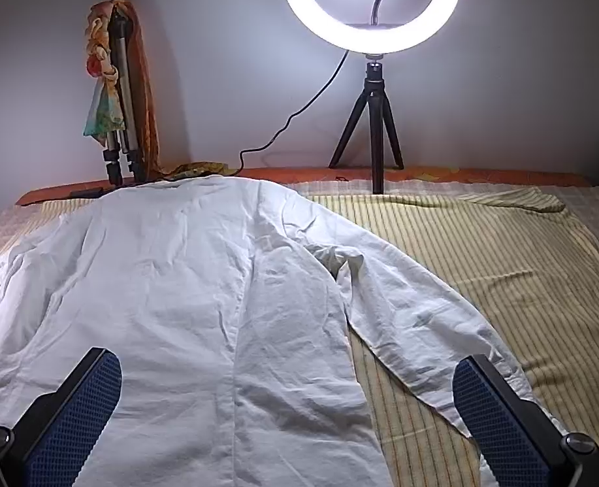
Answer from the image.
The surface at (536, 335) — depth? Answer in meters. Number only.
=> 0.350
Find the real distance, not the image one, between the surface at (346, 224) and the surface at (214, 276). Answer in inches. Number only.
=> 7.1
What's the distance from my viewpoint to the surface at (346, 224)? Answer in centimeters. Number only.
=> 51.2
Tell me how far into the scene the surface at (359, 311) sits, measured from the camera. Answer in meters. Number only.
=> 0.390
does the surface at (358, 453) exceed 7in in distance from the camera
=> yes
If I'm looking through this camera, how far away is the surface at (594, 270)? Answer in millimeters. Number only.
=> 422
